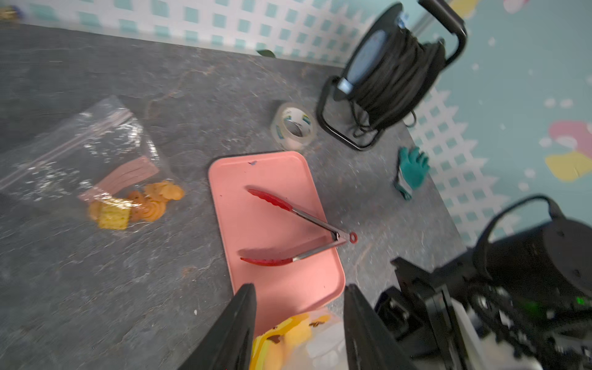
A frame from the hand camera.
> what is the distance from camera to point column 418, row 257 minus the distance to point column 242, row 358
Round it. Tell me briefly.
by 0.49m
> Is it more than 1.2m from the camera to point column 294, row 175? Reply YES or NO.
NO
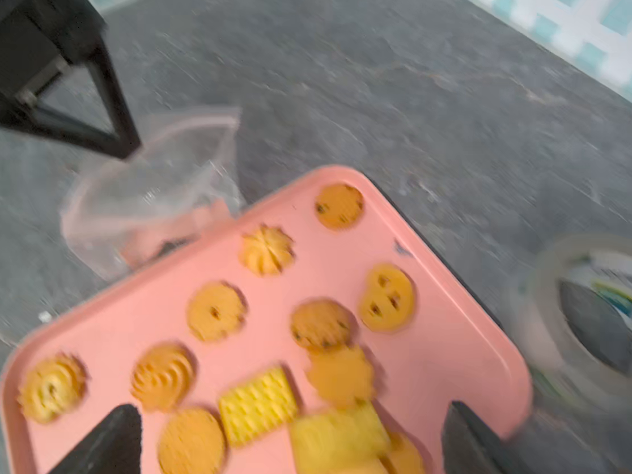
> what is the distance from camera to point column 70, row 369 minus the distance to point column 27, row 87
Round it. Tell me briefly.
by 0.10m
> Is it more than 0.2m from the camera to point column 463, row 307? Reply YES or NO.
YES
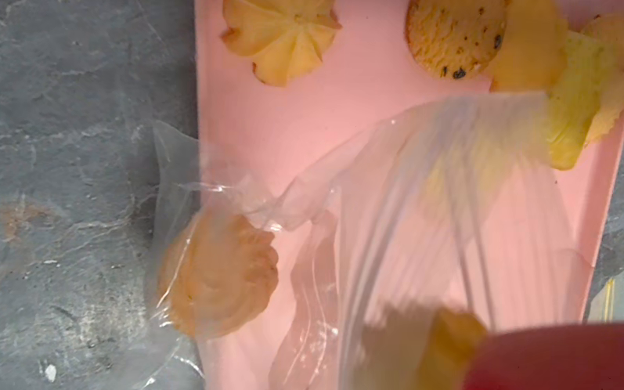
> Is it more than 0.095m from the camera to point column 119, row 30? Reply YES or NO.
YES
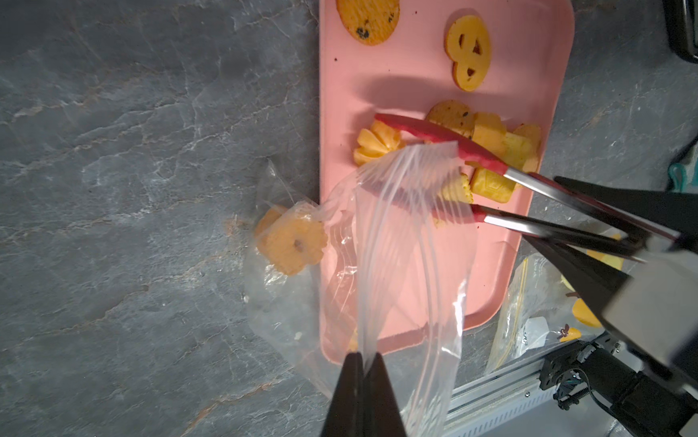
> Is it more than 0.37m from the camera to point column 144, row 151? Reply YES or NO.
NO
